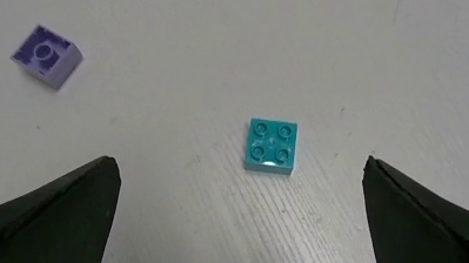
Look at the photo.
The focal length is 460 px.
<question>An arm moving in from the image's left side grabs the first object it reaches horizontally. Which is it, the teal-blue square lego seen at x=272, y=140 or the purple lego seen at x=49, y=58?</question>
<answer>The purple lego</answer>
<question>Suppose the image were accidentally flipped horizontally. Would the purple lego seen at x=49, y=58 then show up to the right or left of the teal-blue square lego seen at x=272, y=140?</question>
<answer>Right</answer>
